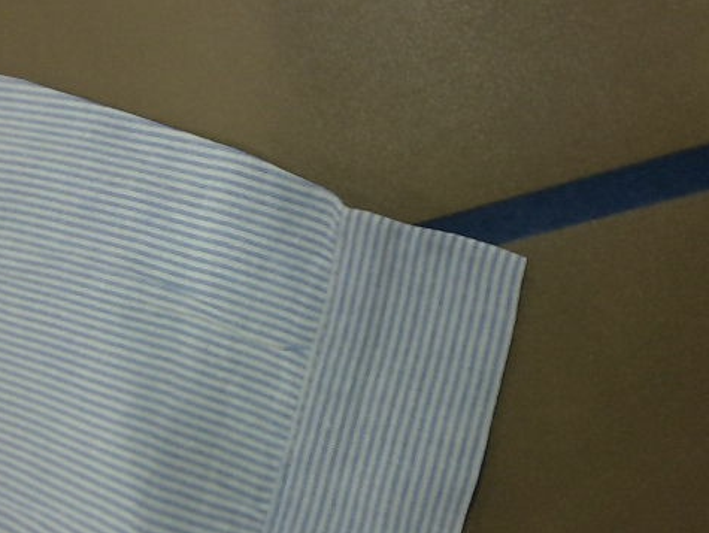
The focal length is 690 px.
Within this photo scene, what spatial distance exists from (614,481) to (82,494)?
0.131 metres

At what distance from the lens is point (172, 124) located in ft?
0.614

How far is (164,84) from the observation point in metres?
0.189

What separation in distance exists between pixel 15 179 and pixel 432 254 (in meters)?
0.121

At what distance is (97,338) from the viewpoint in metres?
0.185

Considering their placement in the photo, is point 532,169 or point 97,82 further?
point 97,82

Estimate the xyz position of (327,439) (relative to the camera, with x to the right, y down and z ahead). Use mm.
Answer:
(-6, 42, 166)

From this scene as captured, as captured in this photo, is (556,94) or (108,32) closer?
(556,94)

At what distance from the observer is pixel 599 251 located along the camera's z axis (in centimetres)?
15.7

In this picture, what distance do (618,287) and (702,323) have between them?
0.019 m

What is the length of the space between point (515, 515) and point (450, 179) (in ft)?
0.260

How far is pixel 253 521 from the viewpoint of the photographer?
0.547 ft

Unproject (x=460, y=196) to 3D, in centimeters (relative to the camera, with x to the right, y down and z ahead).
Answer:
(2.5, -1.7, 16.6)

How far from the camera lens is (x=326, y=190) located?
0.174 meters

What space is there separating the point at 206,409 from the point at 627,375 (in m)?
0.101

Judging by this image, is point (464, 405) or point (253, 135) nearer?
point (464, 405)

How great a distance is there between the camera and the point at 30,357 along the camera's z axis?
0.189m

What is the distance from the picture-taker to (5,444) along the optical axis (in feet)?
0.614

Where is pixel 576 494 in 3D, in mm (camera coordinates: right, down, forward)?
(49, 51, 153)

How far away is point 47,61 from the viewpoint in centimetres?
19.9

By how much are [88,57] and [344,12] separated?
0.245 ft
